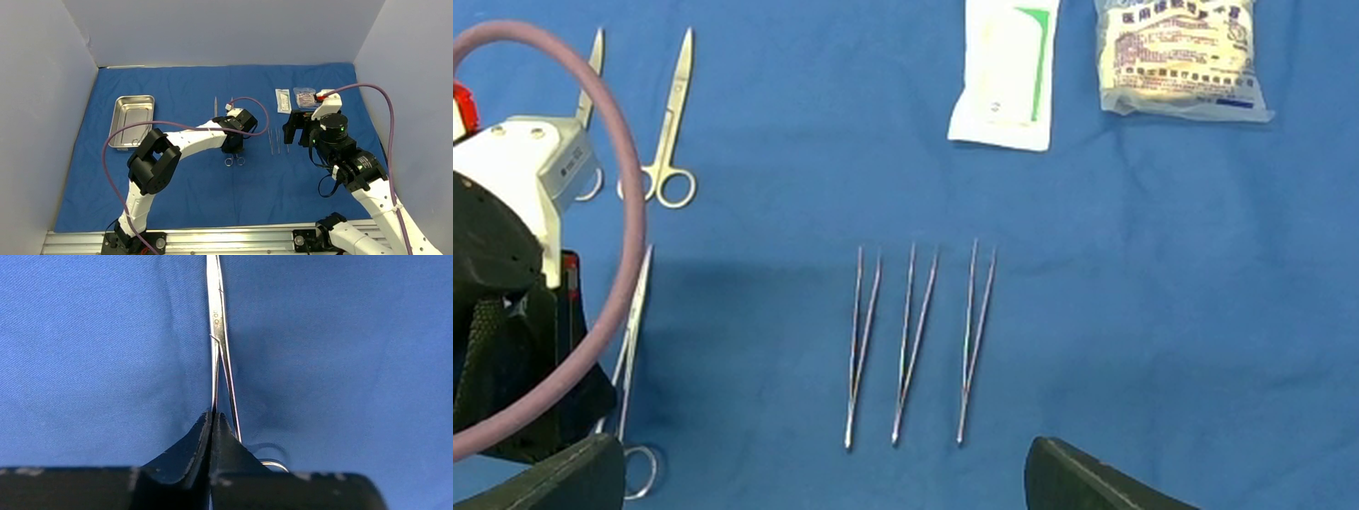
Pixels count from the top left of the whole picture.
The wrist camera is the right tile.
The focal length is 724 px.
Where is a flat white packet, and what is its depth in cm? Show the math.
Position in the image: (1005, 60)
Endpoints: (967, 55), (1053, 62)
Size in pixels = √((1053 − 967)² + (62 − 55)²) = 86 px
Real size ≈ 5.3 cm
Distance = focal length × real size / size in pixels = 724 × 5.3 / 86 = 44.6 cm
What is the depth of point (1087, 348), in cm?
39.4
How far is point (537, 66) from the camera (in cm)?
51.8
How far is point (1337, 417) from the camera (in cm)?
36.2
